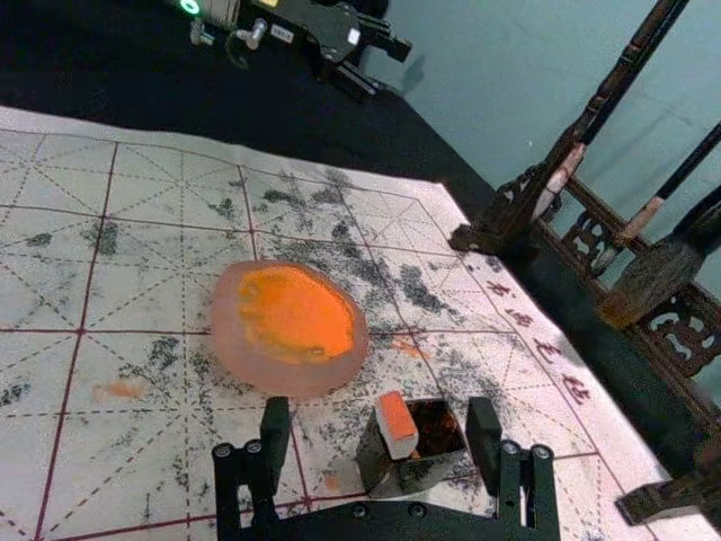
range to the block at column 394, row 416:
0.160 m.
3D dist the block at column 394, row 416 to the point at column 661, row 395:
0.306 m.
the box at column 389, row 479 depth:
0.192 m.
3D dist the point at column 438, row 225 to the box at column 389, row 479:
0.307 m.
the point at column 325, row 392 camera distance:
0.245 m.
depth order the point at column 453, row 370 vs the point at column 438, row 225 - farther:
The point at column 438, row 225.
